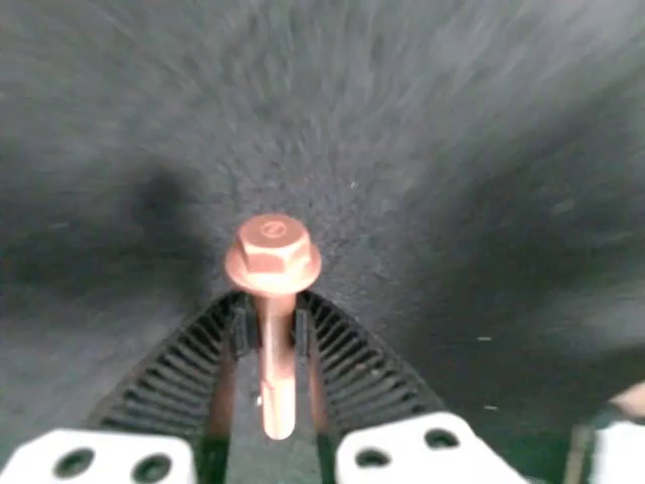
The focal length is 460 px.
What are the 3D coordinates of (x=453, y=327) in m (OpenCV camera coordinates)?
(0.051, 0.033, 0.166)

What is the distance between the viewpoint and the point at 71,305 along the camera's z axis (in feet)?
0.53

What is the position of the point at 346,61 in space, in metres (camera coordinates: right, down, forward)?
(0.010, -0.048, 0.127)

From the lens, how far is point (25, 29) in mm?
123

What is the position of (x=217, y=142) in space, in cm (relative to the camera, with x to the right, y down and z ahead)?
(-2.8, -2.8, 13.7)

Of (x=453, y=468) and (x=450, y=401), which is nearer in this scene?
(x=453, y=468)

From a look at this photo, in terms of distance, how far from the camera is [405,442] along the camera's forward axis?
7.4cm

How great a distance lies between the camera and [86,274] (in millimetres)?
156

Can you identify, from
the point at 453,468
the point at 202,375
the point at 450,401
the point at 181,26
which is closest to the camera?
the point at 453,468

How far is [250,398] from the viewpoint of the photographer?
0.18m

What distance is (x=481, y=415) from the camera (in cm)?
18.4

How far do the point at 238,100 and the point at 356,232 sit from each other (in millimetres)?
55

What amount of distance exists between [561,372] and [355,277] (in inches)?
3.54

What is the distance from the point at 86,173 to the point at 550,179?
14.3cm

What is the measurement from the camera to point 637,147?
0.14 metres

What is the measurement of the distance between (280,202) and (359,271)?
0.04 m

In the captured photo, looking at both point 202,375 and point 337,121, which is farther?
point 337,121

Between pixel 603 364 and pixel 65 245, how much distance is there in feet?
0.65

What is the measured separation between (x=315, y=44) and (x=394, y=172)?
44mm

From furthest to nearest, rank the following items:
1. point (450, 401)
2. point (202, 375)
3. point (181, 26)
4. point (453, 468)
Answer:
point (450, 401)
point (181, 26)
point (202, 375)
point (453, 468)

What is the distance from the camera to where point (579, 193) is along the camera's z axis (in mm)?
145

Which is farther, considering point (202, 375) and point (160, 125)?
point (160, 125)

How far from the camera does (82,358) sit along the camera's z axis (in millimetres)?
169
